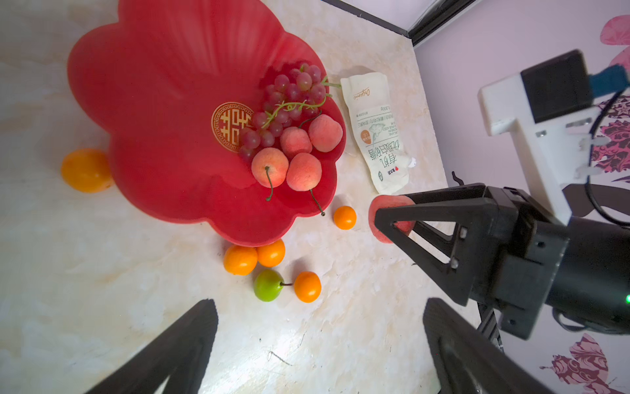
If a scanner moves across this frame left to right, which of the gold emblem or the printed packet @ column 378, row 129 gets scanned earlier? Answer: the gold emblem
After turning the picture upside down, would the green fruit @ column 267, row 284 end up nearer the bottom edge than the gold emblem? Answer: no
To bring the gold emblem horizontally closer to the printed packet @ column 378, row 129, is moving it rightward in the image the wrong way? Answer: no
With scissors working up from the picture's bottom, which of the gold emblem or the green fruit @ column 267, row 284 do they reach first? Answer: the green fruit
